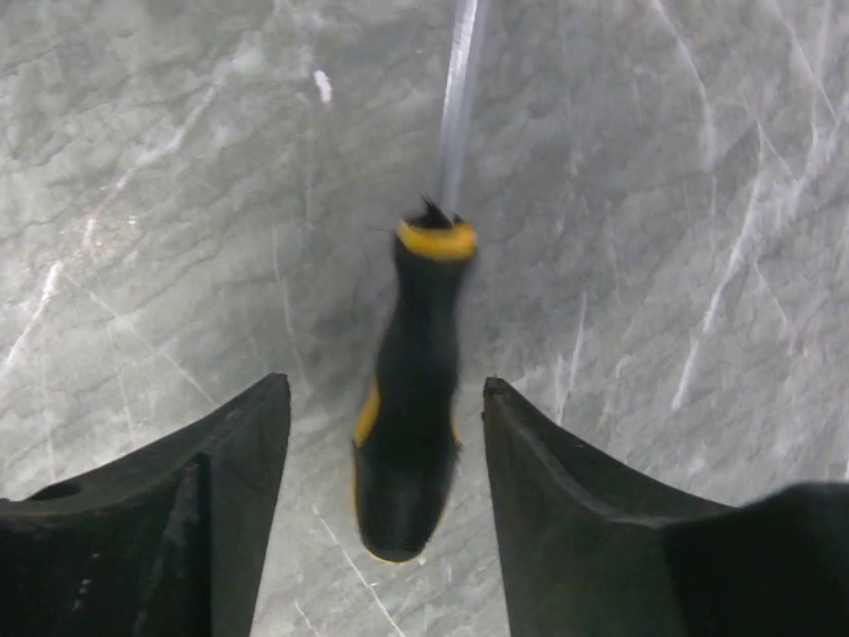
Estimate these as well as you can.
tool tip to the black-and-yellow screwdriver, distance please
0.7in
